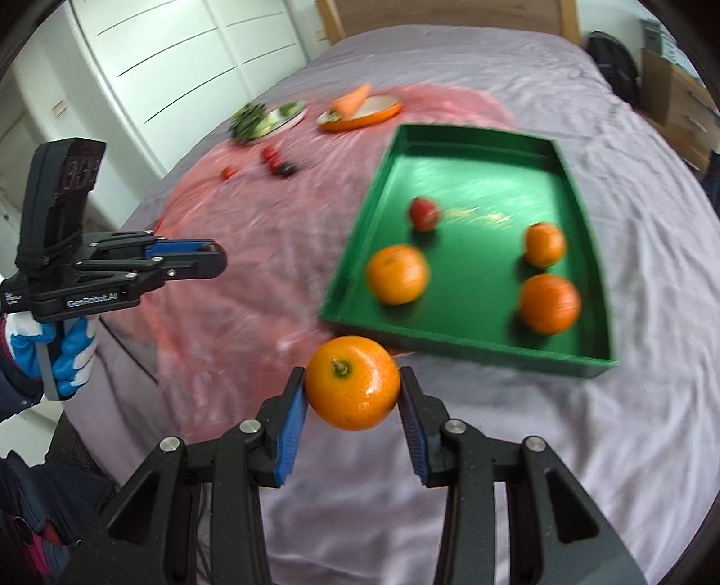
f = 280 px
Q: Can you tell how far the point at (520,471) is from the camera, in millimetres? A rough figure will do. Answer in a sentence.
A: The z-distance from the camera to the point at (520,471) is 58mm.
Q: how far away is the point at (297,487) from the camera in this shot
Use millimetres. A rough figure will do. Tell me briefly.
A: From the lens, the point at (297,487) is about 160mm away.
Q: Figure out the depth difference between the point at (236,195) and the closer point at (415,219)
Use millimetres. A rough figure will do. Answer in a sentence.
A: The range offset of the point at (236,195) beyond the point at (415,219) is 165mm.
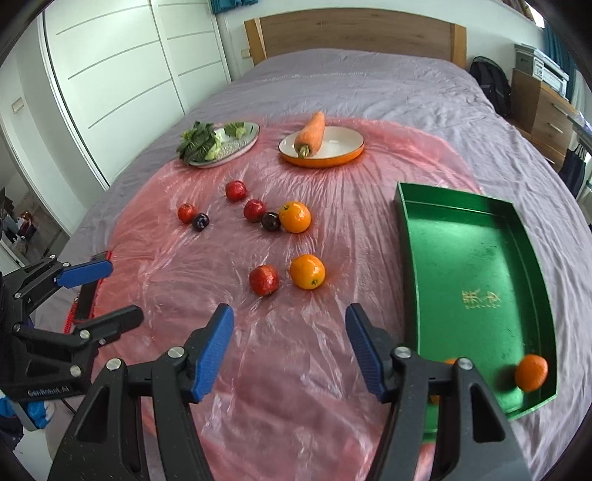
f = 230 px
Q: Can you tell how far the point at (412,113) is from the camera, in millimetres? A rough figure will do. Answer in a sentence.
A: The z-distance from the camera to the point at (412,113) is 510mm.
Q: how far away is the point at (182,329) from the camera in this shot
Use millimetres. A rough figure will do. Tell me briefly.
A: From the lens, the point at (182,329) is about 232mm away.
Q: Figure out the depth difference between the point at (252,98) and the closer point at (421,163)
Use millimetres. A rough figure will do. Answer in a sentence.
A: The range offset of the point at (252,98) beyond the point at (421,163) is 397mm.
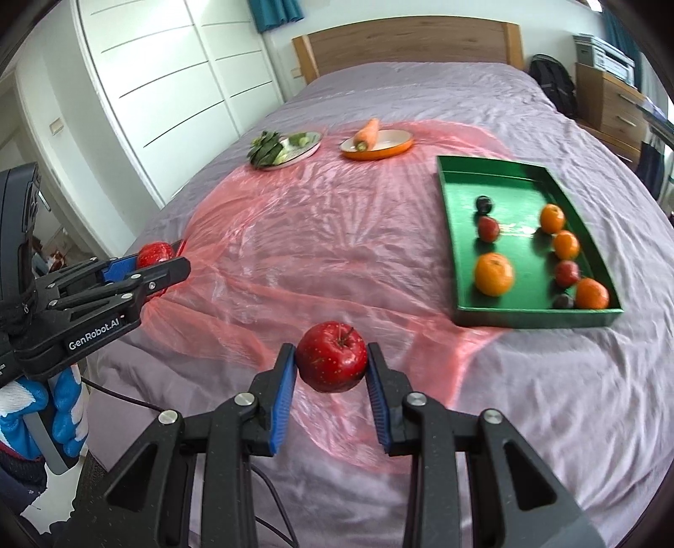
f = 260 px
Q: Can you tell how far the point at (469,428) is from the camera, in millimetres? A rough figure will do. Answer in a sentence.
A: The z-distance from the camera to the point at (469,428) is 61mm.
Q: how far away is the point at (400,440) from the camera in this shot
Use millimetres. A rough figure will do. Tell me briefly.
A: From the lens, the point at (400,440) is about 60mm away.
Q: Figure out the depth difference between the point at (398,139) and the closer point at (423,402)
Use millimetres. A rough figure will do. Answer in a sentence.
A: The range offset of the point at (398,139) beyond the point at (423,402) is 461mm.
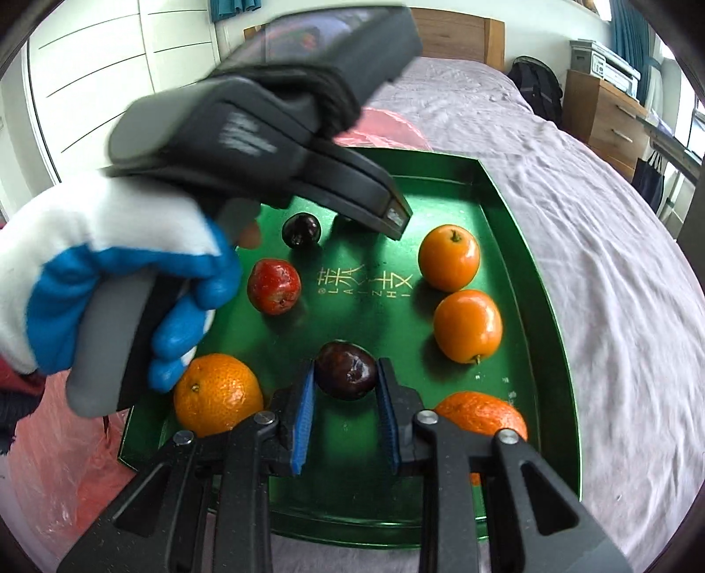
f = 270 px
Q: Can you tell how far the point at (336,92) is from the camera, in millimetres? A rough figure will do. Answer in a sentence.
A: The z-distance from the camera to the point at (336,92) is 62mm.
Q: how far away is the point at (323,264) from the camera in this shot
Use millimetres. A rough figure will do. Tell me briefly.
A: From the lens, the point at (323,264) is about 189mm away.
